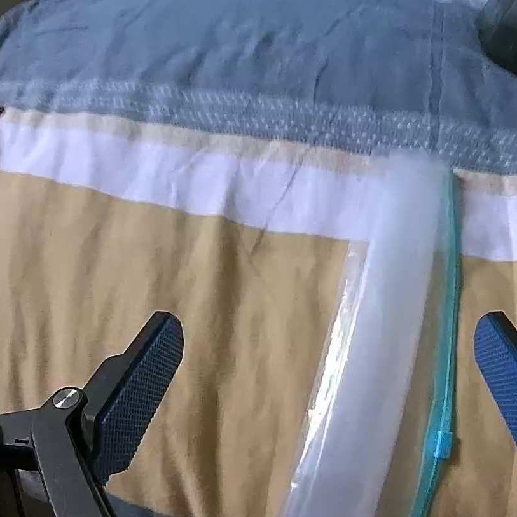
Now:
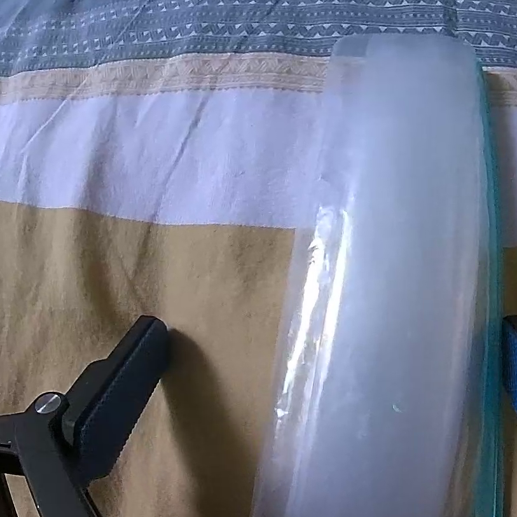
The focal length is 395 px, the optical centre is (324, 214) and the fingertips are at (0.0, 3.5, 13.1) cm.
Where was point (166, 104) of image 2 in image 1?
[272, 168]
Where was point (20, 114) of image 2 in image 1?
[165, 153]
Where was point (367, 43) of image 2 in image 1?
[388, 154]
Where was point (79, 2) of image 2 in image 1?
[194, 80]
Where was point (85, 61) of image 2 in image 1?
[211, 128]
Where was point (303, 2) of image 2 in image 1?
[350, 118]
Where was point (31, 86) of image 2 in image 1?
[170, 136]
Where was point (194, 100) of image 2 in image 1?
[290, 169]
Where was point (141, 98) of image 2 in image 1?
[255, 162]
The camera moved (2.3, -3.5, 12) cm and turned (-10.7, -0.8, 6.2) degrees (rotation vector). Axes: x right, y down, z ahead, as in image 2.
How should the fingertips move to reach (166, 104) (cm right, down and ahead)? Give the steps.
Same point in image 1: (272, 168)
Lens distortion: too large to triangulate
Depth ≈ 13.8 cm
Right of the camera ≈ -6.0 cm
Down from the camera ≈ -4.2 cm
Offset = (right, down, depth) - fingertips = (-6.0, -4.2, 13.8) - (0.0, 3.5, 13.1) = (-6.0, -7.7, 0.7) cm
Would the fingertips close on that exact spot? no
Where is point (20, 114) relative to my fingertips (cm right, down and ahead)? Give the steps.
Same point in image 1: (165, 153)
Lens distortion: too large to triangulate
Depth ≈ 14.2 cm
Right of the camera ≈ -14.4 cm
Down from the camera ≈ -4.8 cm
Offset = (right, down, depth) - fingertips = (-14.4, -4.8, 14.2) - (0.0, 3.5, 13.1) = (-14.4, -8.3, 1.1) cm
Would the fingertips close on that exact spot? no
